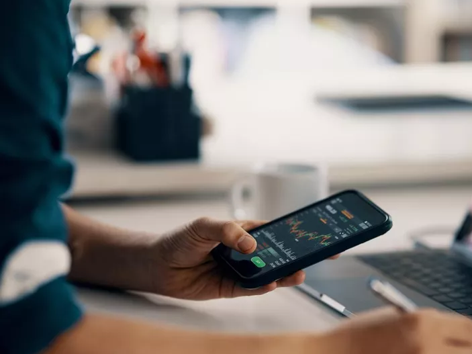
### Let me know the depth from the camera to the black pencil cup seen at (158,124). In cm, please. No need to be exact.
Approx. 163cm

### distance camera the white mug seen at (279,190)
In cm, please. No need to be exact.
Approx. 128cm

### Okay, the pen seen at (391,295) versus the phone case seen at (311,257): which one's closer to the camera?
The pen

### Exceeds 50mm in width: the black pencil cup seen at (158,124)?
Yep

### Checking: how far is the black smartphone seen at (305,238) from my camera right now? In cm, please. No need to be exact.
Approx. 108cm

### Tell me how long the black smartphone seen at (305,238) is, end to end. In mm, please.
Approx. 142mm

